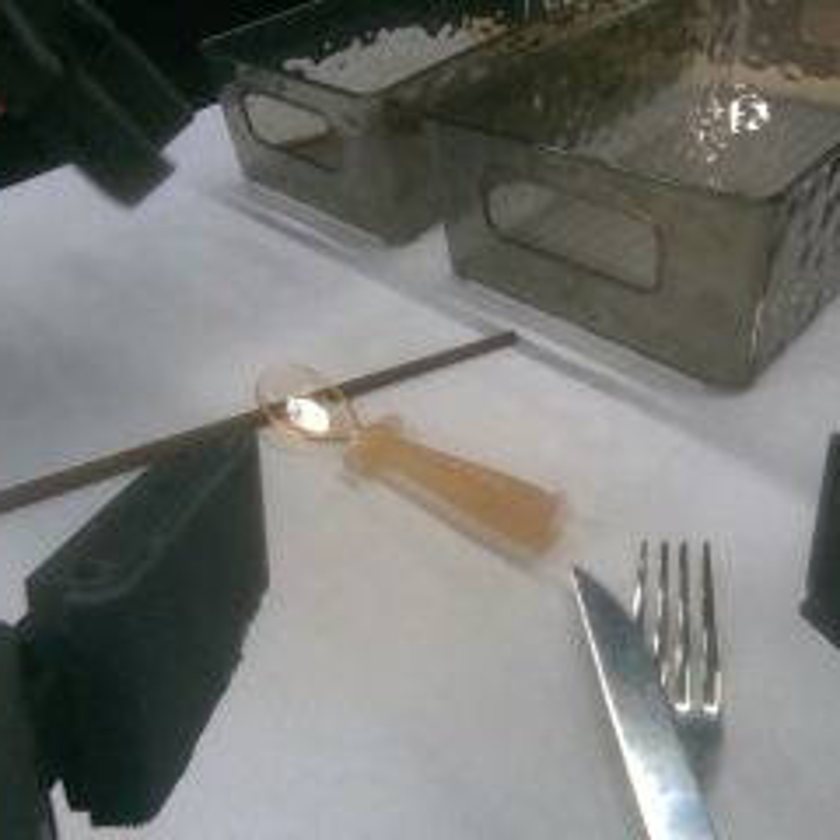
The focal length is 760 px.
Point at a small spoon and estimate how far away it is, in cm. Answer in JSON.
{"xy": [491, 505], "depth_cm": 24.1}
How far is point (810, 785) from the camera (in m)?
0.177
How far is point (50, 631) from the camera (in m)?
0.061
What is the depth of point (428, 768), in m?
0.191
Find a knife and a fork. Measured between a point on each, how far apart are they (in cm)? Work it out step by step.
Knife: pixel (614, 659), depth ≈ 20.0 cm
Fork: pixel (677, 638), depth ≈ 20.8 cm
Offset in the image plane ≈ 1.9 cm
Depth offset = 20.8 − 20.0 = 0.8 cm
Total distance = √(offset in the image plane² + depth offset²) = √(1.9² + 0.8²) = 2.1 cm
